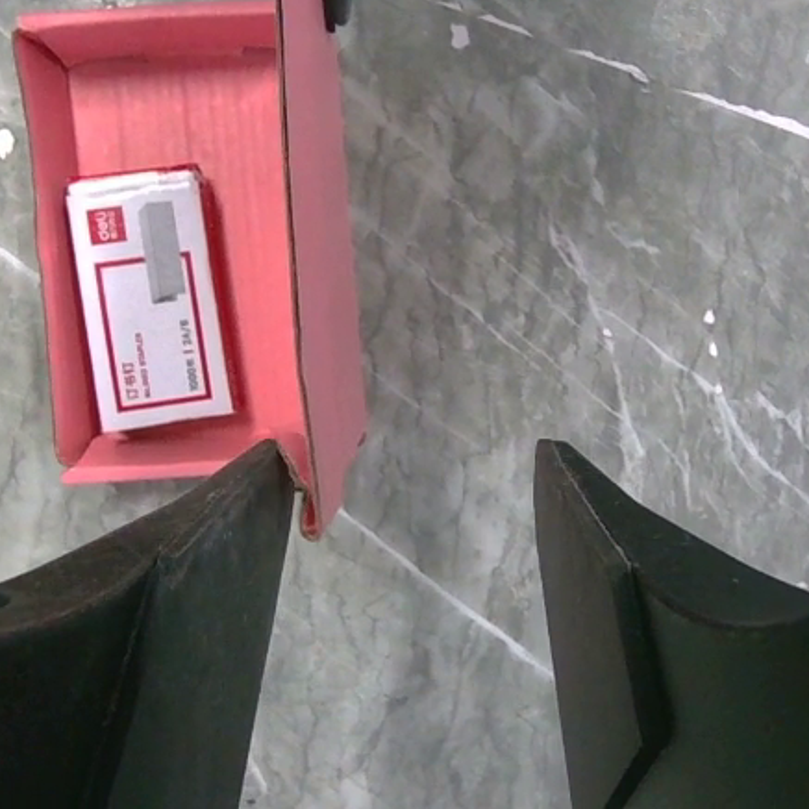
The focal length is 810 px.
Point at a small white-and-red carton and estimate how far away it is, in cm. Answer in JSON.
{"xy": [137, 215], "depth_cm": 22.6}
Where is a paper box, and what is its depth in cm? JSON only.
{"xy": [197, 86], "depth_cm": 24.3}
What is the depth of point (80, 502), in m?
0.244
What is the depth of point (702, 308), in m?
0.267
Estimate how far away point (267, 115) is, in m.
0.246
